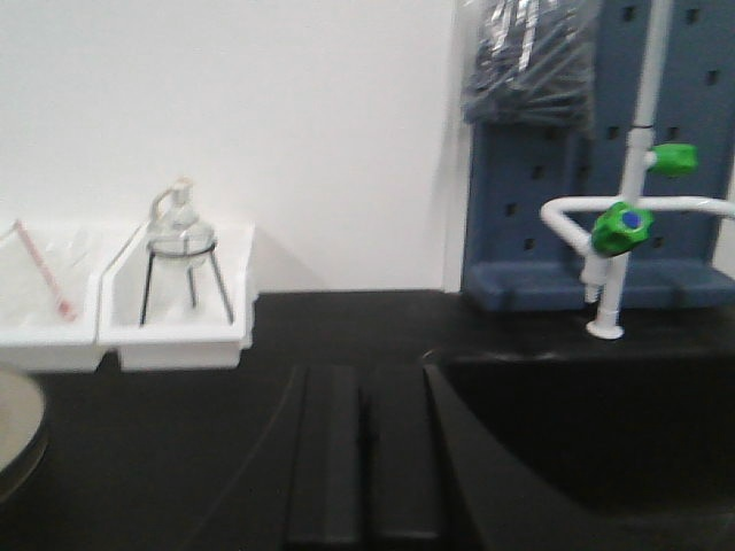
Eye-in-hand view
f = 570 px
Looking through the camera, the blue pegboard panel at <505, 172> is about 813 mm away.
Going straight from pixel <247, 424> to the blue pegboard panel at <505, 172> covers 488 mm.
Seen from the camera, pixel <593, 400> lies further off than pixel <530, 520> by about 678 mm.
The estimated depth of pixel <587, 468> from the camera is 783 mm.
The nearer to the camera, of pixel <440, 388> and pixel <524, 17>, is pixel <440, 388>.
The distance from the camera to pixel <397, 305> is 843 mm.
